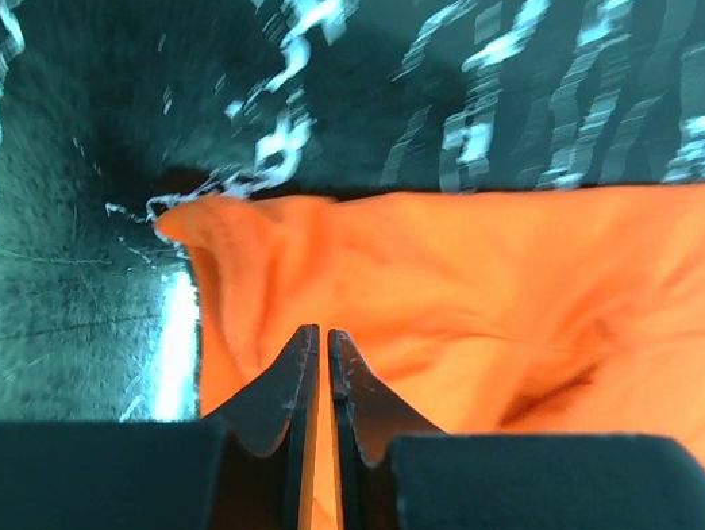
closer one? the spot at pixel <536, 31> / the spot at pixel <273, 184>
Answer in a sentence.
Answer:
The closer one is the spot at pixel <273, 184>.
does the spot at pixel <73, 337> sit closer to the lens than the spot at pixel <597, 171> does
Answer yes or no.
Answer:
yes
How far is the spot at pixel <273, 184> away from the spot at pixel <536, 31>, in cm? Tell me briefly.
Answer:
13.6 cm
